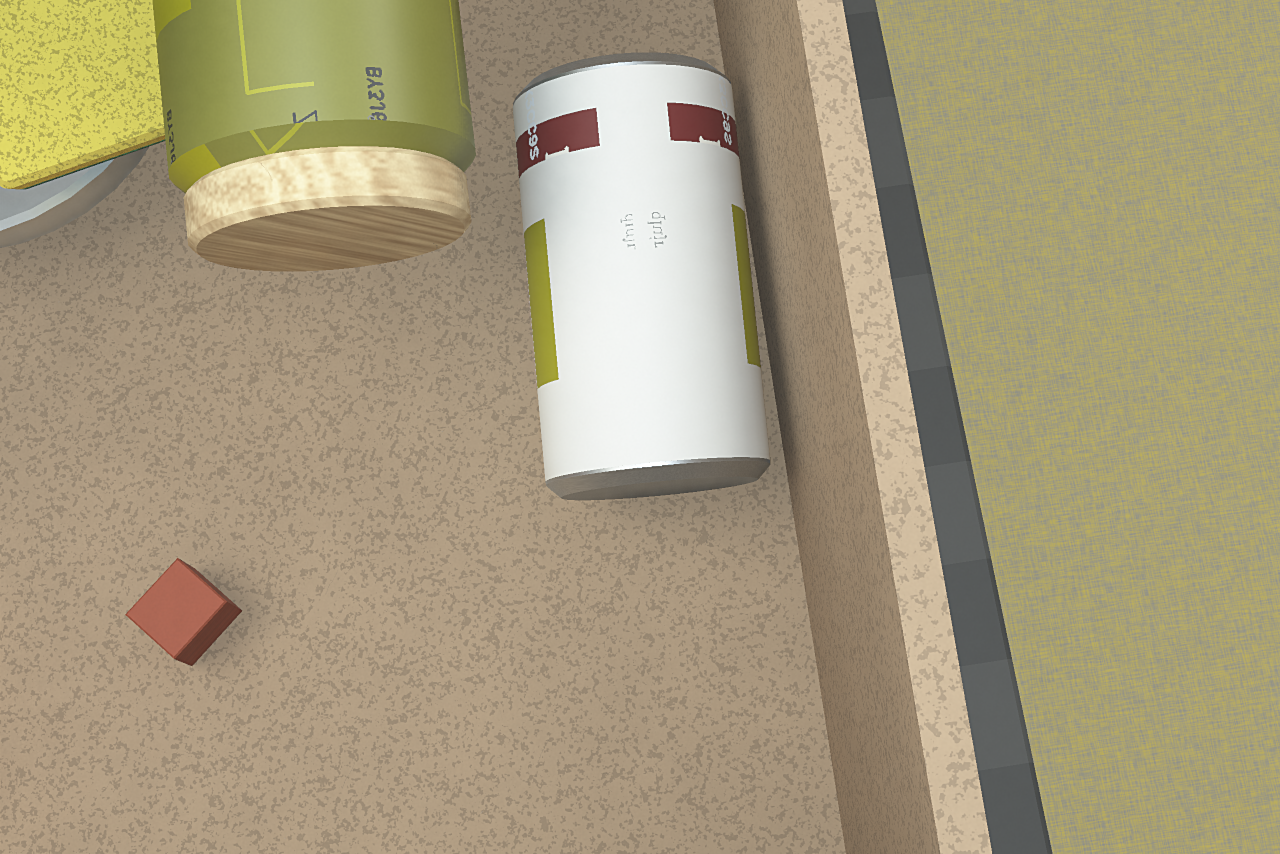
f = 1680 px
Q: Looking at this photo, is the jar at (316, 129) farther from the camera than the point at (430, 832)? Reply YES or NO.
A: NO
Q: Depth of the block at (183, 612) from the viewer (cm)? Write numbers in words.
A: fifty centimetres
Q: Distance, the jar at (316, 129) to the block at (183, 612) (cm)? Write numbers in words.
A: sixteen centimetres
